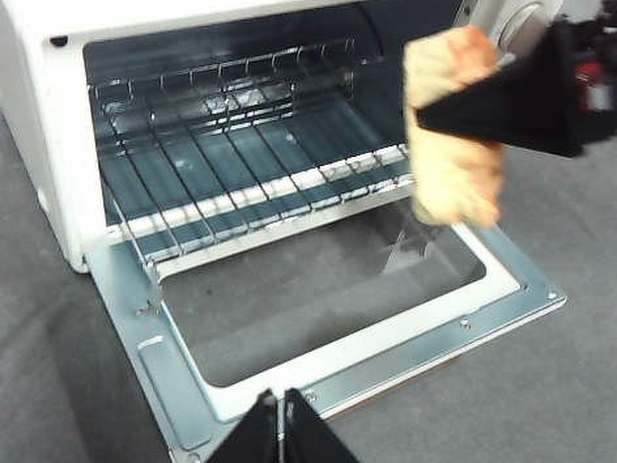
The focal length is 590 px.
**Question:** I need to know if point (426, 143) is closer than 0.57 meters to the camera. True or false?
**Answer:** True.

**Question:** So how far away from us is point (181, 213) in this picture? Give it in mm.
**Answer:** 401 millimeters.

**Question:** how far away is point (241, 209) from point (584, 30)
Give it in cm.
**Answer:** 23.7 centimeters.

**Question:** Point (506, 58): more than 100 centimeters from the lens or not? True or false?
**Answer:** False.

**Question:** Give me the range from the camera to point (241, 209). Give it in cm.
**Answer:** 42.6 centimeters.

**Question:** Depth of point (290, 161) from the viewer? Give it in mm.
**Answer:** 476 millimeters.

